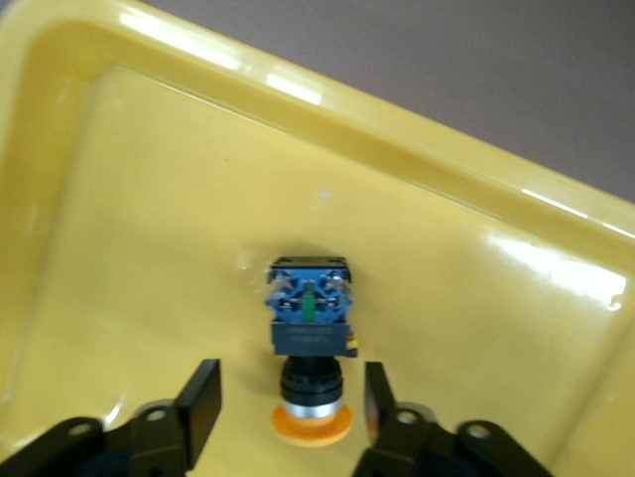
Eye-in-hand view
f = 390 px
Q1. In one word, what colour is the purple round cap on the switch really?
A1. Orange

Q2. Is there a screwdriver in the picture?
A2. No, there isn't one.

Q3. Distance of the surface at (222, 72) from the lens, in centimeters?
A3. about 15.4 centimetres

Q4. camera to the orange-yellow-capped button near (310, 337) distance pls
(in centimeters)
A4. about 16.6 centimetres

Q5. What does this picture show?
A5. A push-button switch with a blue and black body lies in a shiny yellow tray, with two black gripper fingers reaching in from the bottom.

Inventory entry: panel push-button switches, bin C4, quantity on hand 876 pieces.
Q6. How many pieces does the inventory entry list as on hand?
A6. The entry lists 876 pieces on hand.

